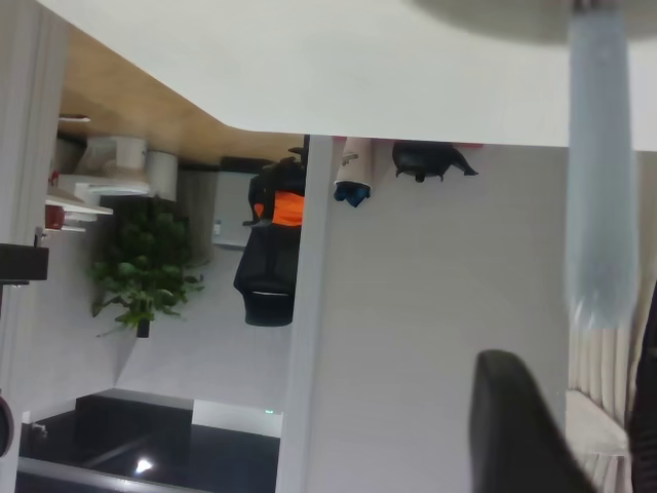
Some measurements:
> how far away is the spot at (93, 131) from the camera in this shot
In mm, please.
5544 mm
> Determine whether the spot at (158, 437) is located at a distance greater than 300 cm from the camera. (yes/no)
Yes
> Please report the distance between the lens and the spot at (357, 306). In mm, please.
1647 mm
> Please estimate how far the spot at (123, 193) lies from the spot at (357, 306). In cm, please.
484.5 cm
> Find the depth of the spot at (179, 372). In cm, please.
619.3 cm
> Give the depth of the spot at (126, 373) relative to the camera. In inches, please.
252.8 in
